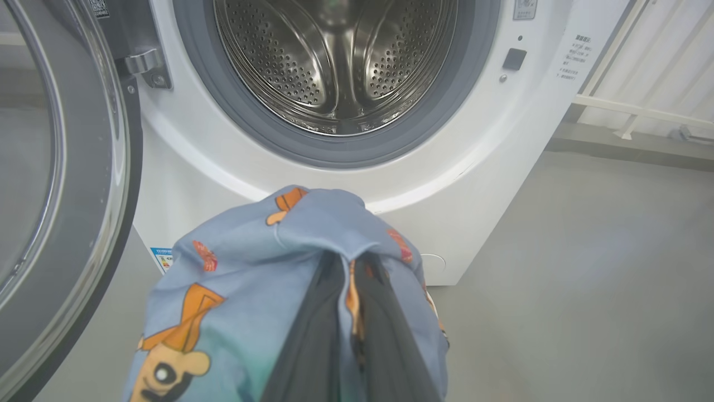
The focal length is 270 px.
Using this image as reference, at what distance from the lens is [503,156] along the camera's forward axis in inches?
14.38

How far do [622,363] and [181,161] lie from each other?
85.2 centimetres

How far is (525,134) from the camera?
0.344 meters

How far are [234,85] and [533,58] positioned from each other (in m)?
0.336

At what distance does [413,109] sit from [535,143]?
0.547ft

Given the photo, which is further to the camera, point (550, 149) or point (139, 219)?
point (550, 149)

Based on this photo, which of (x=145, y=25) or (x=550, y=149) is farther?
(x=550, y=149)

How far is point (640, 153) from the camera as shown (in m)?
1.280

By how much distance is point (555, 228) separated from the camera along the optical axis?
811 millimetres

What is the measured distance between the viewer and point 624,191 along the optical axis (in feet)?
3.453

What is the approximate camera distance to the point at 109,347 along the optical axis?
427 millimetres

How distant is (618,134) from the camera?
133.2cm

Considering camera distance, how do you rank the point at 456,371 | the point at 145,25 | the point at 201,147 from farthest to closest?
the point at 456,371
the point at 201,147
the point at 145,25

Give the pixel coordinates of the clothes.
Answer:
(251, 262)

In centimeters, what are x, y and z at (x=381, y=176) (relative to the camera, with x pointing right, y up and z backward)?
(4.1, 2.8, -39.7)

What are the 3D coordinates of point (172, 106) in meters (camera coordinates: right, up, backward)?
(-0.201, 0.100, -0.304)

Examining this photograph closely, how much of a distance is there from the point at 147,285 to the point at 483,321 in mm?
655

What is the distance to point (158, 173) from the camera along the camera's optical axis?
0.346 metres
